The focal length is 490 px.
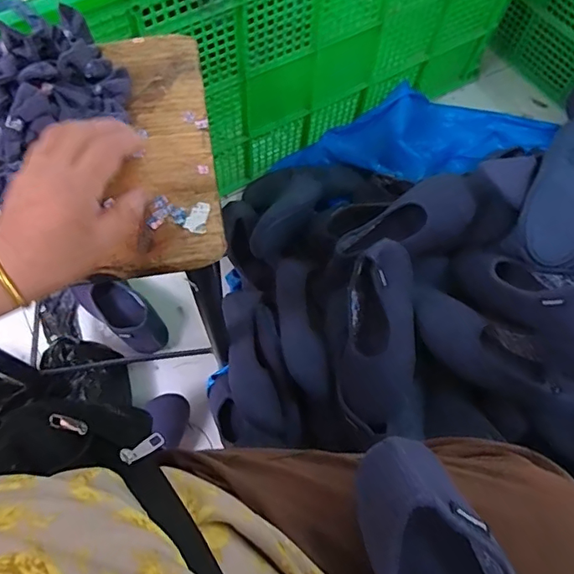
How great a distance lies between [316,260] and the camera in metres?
0.834

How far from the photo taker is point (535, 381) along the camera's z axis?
68.2 centimetres

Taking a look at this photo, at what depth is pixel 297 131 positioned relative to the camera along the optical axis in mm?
1076

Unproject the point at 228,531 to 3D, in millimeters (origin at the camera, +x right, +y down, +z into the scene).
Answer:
(-43, 179, 363)

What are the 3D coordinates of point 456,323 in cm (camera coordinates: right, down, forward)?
(24.6, 5.3, 73.3)

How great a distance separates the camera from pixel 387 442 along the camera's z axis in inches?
15.16

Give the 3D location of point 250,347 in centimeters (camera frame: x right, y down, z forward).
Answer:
(-5.8, 9.5, 77.5)

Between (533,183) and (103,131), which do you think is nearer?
(103,131)

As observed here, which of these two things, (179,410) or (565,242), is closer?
(565,242)

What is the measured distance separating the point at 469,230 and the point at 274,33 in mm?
454

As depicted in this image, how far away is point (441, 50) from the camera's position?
106.8 centimetres

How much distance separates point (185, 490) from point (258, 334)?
1.334 ft

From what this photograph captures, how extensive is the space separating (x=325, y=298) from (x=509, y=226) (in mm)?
318

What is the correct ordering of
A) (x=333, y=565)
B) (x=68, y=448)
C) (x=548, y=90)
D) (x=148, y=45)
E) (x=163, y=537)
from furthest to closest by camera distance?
(x=548, y=90) → (x=148, y=45) → (x=68, y=448) → (x=333, y=565) → (x=163, y=537)

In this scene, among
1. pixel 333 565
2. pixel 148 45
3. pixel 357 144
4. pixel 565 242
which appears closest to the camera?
pixel 333 565

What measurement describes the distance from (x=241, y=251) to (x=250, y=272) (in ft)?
0.169

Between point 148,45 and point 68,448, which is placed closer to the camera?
point 68,448

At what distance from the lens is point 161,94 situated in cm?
52.5

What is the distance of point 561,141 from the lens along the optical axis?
770 millimetres

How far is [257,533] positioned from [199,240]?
0.814 ft

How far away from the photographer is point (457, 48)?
1097 mm

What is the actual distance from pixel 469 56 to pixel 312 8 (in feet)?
1.790

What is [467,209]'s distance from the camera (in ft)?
2.476
